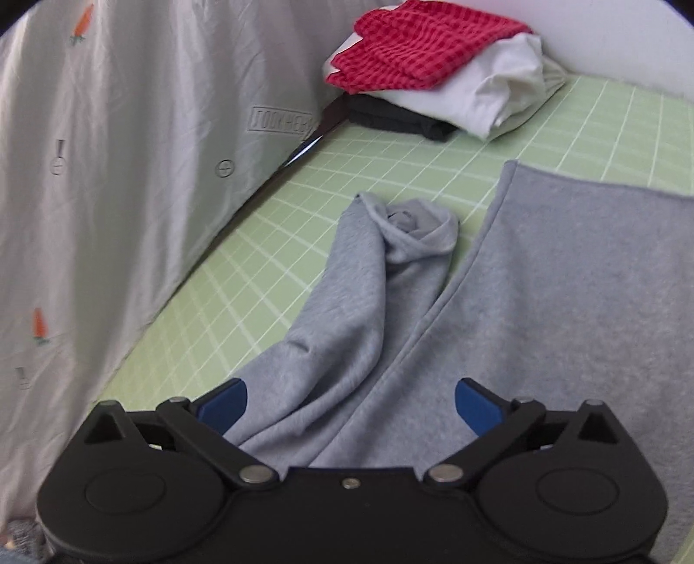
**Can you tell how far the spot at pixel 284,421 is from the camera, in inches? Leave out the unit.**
8

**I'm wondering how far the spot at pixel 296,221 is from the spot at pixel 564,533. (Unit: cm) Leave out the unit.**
40

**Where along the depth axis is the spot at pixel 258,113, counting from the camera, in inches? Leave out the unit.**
16

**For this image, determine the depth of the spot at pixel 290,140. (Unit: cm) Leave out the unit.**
46

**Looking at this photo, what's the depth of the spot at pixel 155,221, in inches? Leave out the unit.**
17

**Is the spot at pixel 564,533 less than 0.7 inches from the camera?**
no

